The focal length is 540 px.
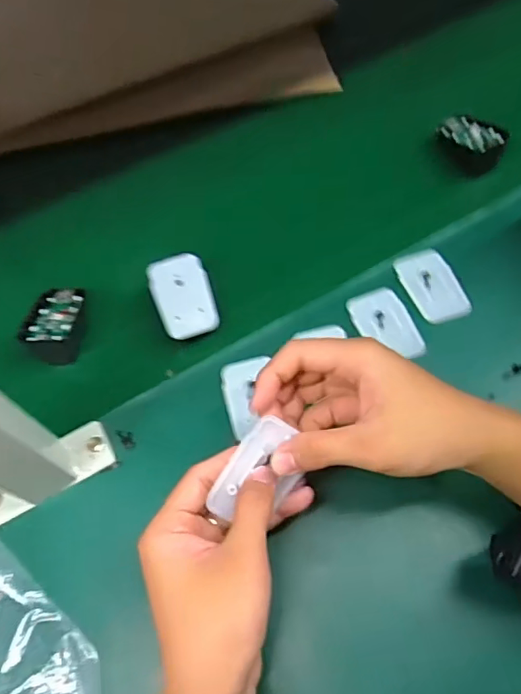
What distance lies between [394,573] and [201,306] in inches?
9.97

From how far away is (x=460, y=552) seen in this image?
14.38 inches

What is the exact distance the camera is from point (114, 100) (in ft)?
2.088

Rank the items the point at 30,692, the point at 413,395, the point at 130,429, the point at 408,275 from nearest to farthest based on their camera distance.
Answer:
the point at 413,395, the point at 30,692, the point at 130,429, the point at 408,275

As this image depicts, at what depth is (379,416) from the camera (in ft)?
1.009

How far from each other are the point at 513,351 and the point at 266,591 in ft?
1.113

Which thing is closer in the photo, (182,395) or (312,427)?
(312,427)

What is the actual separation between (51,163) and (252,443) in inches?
23.40

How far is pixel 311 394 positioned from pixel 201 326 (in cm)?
13.6

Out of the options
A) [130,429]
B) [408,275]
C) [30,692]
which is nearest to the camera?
[30,692]

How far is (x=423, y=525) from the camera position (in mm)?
383

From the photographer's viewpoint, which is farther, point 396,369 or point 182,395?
point 182,395

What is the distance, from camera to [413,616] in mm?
358

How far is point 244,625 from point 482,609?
0.175 metres

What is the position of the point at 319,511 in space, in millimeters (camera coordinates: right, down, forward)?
(43, 121, 395)

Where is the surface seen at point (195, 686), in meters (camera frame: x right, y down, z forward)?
(-0.032, 0.169, 0.269)

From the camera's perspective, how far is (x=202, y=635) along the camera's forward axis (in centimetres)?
27.4

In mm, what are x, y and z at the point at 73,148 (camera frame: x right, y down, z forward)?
(-255, -271, 744)

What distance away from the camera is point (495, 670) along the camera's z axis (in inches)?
13.16

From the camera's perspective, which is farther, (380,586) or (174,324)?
(174,324)

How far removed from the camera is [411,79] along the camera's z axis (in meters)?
0.614

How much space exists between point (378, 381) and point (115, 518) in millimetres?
229

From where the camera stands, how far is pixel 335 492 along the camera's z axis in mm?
398
